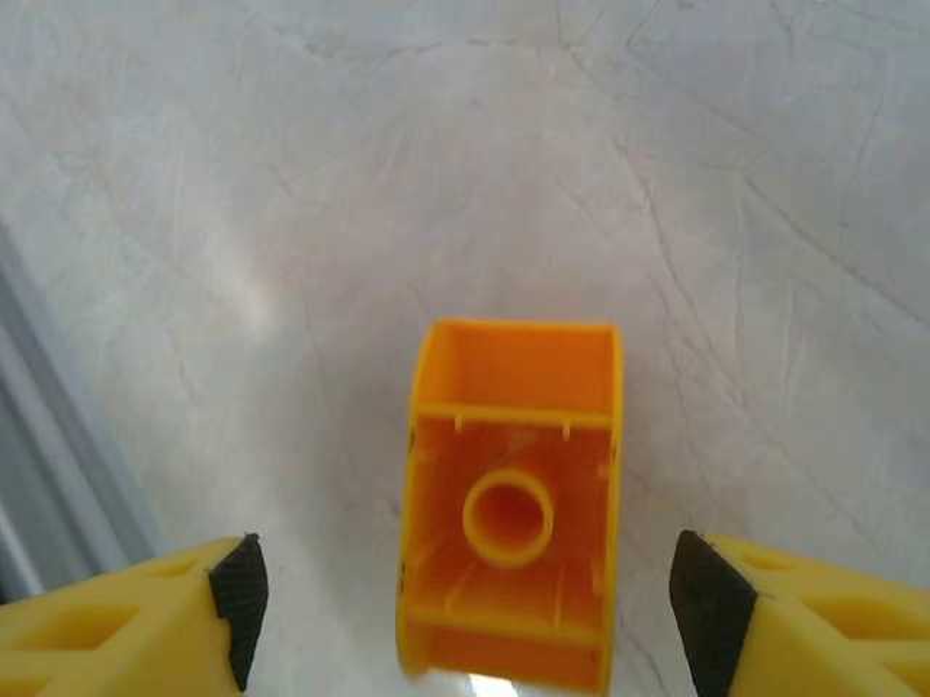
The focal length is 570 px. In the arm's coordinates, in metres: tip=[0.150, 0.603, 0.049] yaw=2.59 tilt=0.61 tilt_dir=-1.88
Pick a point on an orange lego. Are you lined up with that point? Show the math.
Orange lego: at (513, 508)
Spot straight below the gripper: (467, 565)
Gap right in the image ≈ 0.009 m
Gap up in the image ≈ 0.009 m
Image right, in the arm's axes = (cos(yaw), sin(yaw)) = (cos(2.59), sin(2.59)) = (-0.852, 0.524)
Image up, in the arm's axes = (-sin(yaw), cos(yaw)) = (-0.524, -0.852)
Move = gap right * image right + gap up * image up = 0.009 * (-0.852, 0.524) + 0.009 * (-0.524, -0.852) = (-0.012, -0.003) m
Goal = tip + move = (0.150, 0.603) + (-0.012, -0.003) = (0.138, 0.600) m
Distance to move = sqrt((-0.012)^2 + (-0.003)^2) = 0.012 m
Lined up (within 0.02 m)? 0.012 < 0.02, so yes
